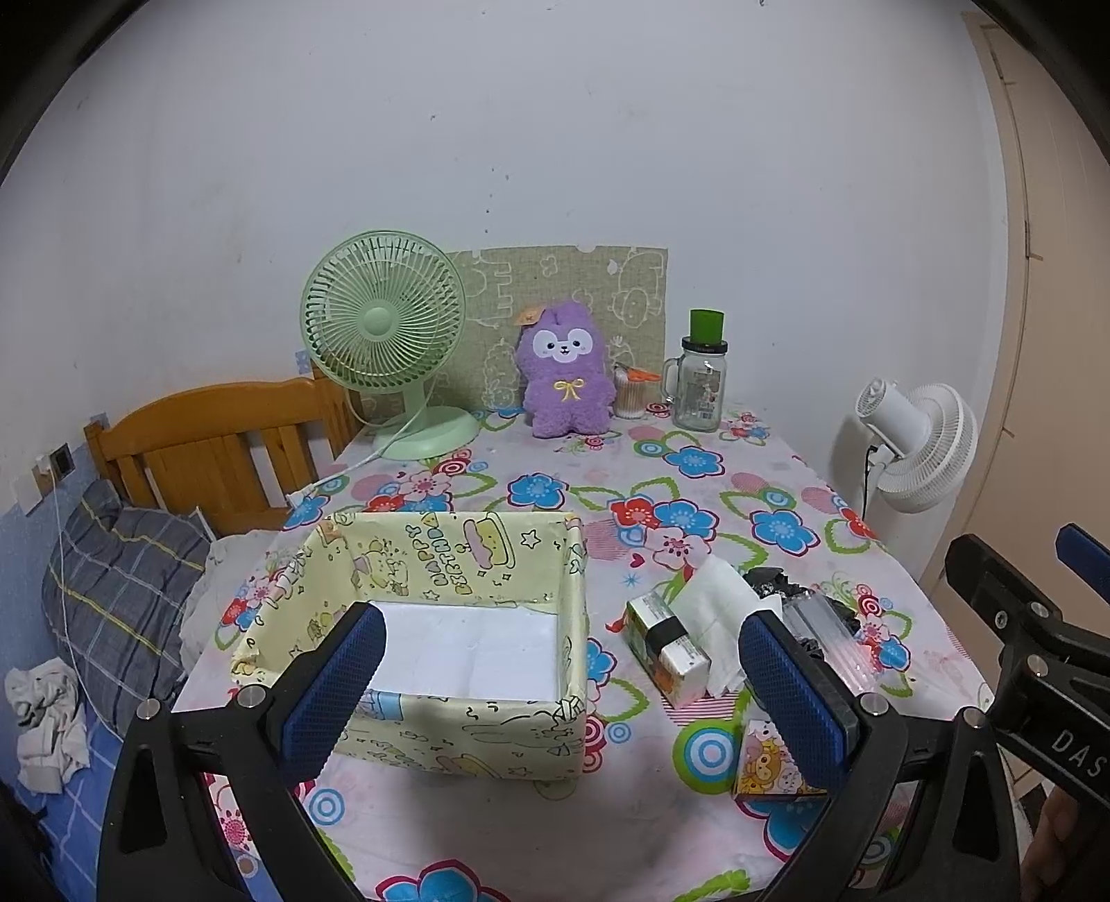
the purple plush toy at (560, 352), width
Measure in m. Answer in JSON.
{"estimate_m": 0.123}
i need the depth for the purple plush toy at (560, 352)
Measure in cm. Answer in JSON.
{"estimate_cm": 62.0}
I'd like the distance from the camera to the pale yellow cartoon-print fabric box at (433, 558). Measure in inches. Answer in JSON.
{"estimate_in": 12.0}
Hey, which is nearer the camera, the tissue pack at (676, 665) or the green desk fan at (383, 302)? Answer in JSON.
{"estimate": "tissue pack"}
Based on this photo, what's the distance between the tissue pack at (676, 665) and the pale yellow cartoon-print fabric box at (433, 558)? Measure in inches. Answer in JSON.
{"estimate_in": 7.3}
